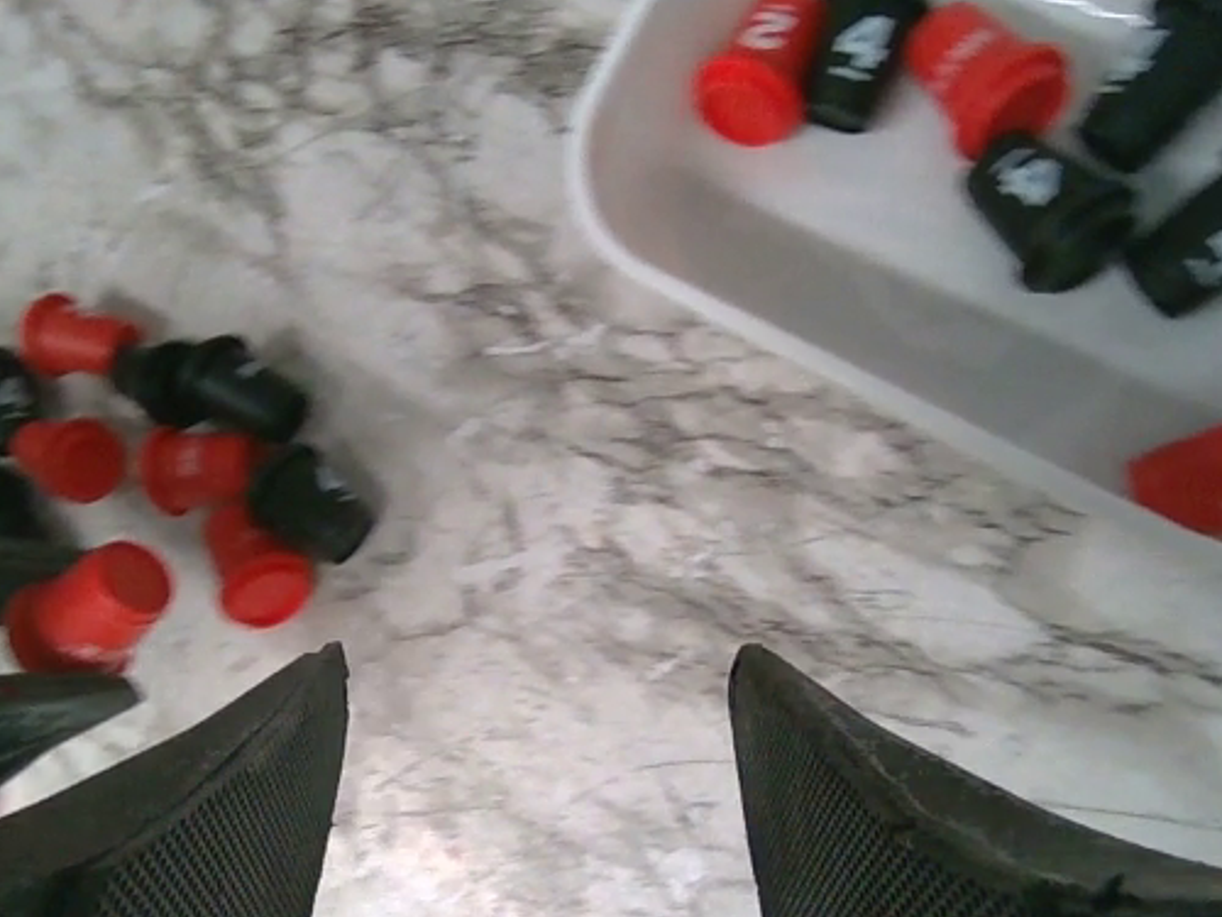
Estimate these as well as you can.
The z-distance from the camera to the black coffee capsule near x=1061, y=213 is 261 mm.
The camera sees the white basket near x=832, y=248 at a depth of 314 mm.
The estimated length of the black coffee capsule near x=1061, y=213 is 46 mm.
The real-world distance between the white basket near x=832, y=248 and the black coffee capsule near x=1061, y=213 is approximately 72 mm.
